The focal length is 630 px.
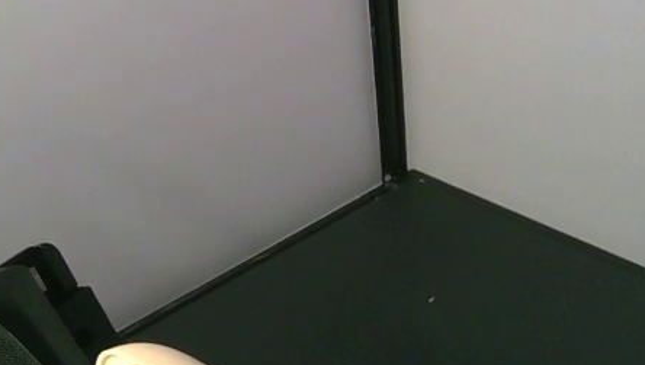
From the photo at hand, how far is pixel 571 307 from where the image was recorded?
713 millimetres

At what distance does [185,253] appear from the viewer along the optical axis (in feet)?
2.698

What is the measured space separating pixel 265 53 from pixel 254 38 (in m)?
0.027

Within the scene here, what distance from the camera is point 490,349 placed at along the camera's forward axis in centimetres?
67.0

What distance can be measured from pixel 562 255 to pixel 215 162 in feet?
1.387

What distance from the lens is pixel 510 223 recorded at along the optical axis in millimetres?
847

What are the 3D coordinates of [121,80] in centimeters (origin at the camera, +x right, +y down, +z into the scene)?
(-22.5, -11.3, 67.5)

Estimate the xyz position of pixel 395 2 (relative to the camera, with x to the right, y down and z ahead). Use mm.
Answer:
(99, -249, 876)

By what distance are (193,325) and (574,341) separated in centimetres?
39.3

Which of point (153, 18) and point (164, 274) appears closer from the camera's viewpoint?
point (153, 18)

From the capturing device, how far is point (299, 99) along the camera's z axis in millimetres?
861

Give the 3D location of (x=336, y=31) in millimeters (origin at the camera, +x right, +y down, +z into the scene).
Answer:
(17, -208, 864)

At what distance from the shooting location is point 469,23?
31.58 inches

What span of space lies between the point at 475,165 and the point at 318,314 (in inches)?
12.69

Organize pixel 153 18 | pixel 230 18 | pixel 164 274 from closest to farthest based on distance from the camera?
1. pixel 153 18
2. pixel 230 18
3. pixel 164 274

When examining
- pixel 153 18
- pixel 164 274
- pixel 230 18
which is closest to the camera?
pixel 153 18

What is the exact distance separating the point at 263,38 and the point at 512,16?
0.293 m

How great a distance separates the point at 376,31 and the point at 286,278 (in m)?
0.371

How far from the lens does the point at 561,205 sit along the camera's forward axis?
82.4 centimetres

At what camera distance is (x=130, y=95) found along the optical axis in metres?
0.688

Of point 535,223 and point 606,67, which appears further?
point 535,223

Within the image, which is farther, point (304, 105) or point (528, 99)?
point (304, 105)

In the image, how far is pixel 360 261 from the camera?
803 millimetres
